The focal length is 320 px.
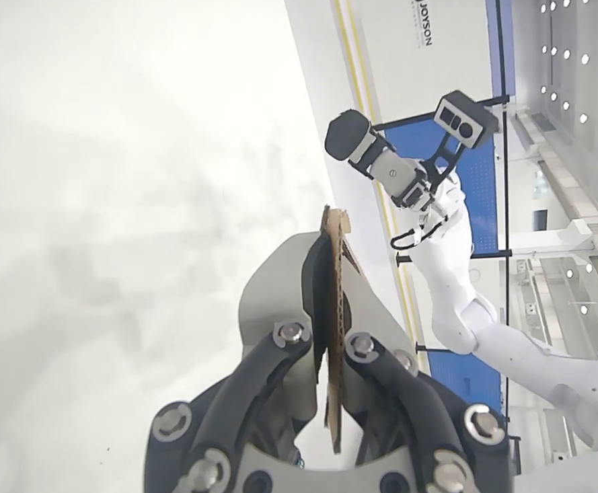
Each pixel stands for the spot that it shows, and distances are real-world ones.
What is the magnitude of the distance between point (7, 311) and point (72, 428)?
0.346ft

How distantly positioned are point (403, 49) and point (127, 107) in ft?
9.45

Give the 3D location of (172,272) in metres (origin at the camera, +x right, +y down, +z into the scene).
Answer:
(-0.135, 0.028, 0.355)

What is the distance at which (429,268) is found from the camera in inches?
21.15

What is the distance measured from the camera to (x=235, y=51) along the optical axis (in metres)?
0.47

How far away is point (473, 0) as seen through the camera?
220.9 cm

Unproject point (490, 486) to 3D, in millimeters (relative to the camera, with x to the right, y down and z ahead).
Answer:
(36, 46, 54)

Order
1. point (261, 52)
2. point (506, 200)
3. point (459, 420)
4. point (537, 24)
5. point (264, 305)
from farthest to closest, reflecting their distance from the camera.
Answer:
point (537, 24) → point (506, 200) → point (261, 52) → point (264, 305) → point (459, 420)

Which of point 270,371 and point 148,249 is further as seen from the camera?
point 148,249

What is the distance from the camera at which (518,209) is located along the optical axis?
5.68 metres

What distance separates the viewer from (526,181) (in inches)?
223.72

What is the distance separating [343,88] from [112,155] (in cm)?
255.8

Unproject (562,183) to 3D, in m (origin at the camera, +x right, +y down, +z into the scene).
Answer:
(4.883, -1.181, 5.457)

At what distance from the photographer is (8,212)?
0.765ft

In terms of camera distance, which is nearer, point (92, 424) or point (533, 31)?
point (92, 424)

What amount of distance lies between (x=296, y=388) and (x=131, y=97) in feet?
1.11

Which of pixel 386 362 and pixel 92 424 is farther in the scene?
pixel 92 424

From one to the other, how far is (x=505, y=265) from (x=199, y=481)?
12.988 feet

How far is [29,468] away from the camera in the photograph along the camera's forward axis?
0.738 feet

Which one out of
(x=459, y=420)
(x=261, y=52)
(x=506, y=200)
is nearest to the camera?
(x=459, y=420)

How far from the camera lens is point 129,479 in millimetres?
290

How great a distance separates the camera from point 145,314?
32.3cm

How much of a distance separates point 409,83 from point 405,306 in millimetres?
2454
